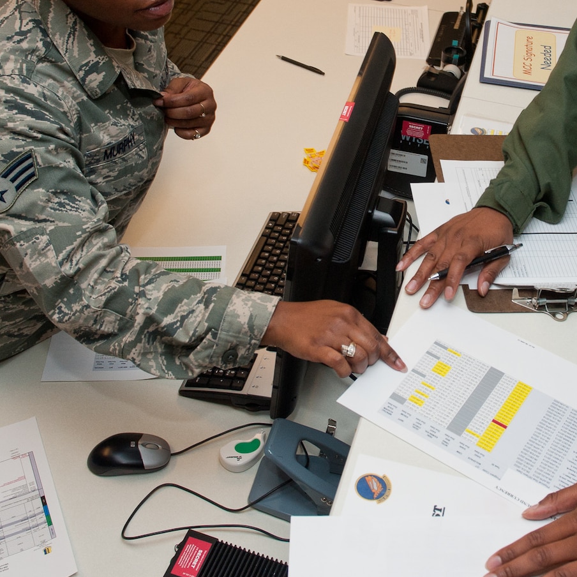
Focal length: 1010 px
The camera depth at the paper with colored chart @ (490, 404) is 104.2 cm.
